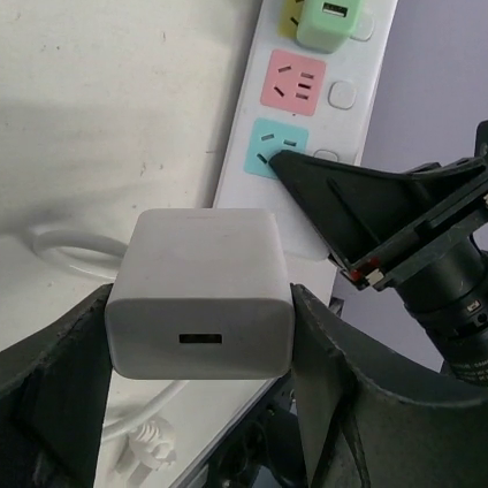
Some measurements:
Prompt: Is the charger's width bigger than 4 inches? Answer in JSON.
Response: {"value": false}

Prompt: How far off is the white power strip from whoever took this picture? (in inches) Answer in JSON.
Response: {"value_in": 11}

